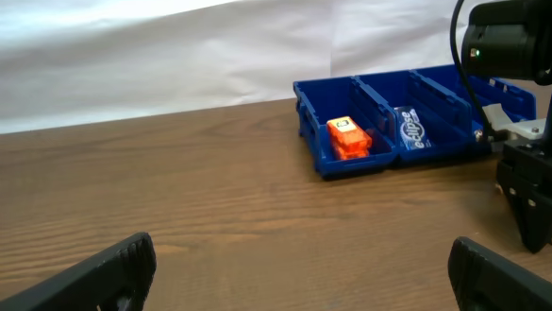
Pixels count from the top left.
Q1. The blue candy at (413,126): nearer than 69 cm to the end effector's fingertips? Reply YES or NO.
A1. YES

